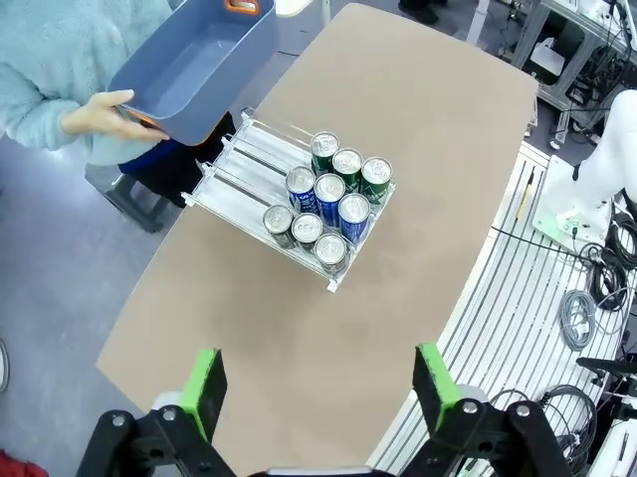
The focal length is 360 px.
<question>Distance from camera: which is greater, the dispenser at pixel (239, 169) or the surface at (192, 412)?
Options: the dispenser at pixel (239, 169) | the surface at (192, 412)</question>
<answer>the dispenser at pixel (239, 169)</answer>
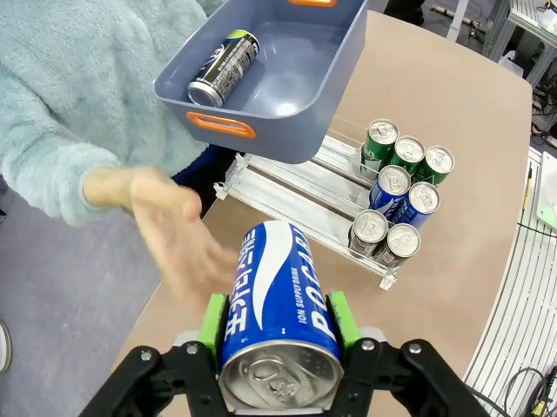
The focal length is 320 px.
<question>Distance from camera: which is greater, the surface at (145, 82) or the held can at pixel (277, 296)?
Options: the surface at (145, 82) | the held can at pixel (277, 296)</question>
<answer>the surface at (145, 82)</answer>
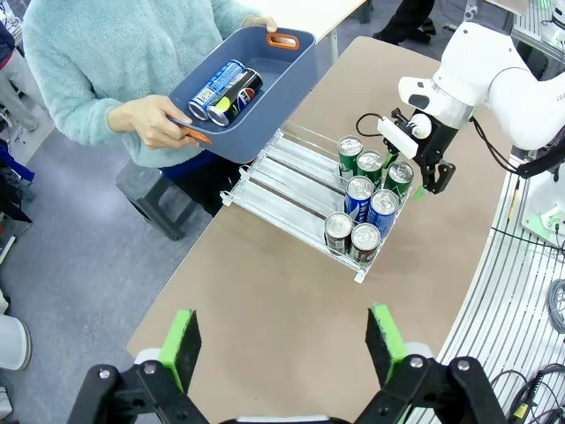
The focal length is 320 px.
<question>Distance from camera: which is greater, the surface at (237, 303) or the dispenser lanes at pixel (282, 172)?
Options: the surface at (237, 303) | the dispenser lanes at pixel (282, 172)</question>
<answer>the dispenser lanes at pixel (282, 172)</answer>
